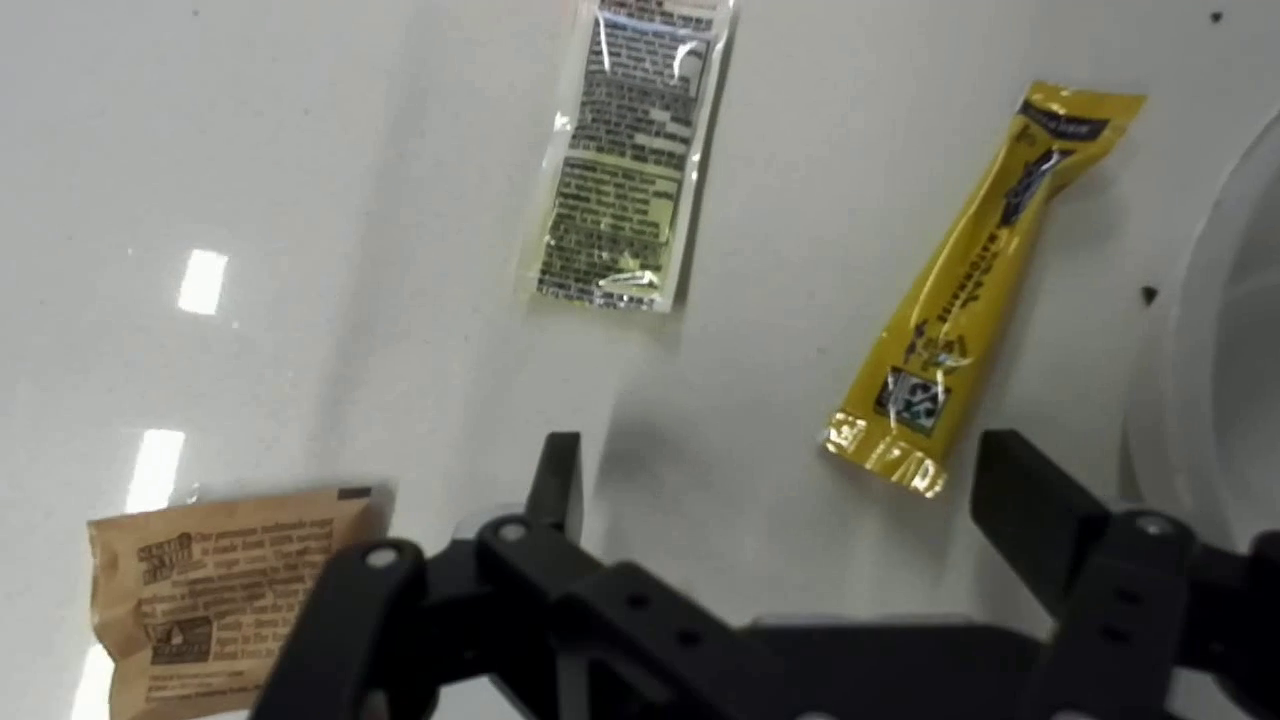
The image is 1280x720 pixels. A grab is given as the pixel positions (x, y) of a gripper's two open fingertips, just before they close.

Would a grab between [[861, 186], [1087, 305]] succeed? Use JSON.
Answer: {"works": true}

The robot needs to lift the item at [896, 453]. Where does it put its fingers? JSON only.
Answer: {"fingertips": [[892, 218], [1045, 308]]}

